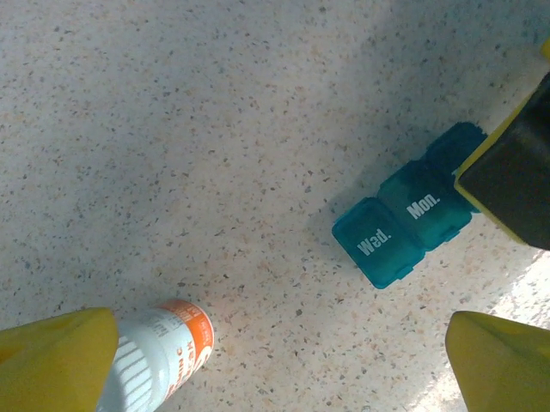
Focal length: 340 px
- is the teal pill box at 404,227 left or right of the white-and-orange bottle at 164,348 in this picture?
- right
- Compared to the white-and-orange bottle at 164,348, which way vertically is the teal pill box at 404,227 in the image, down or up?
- up
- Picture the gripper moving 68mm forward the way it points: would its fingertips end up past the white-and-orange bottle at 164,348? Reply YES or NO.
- YES
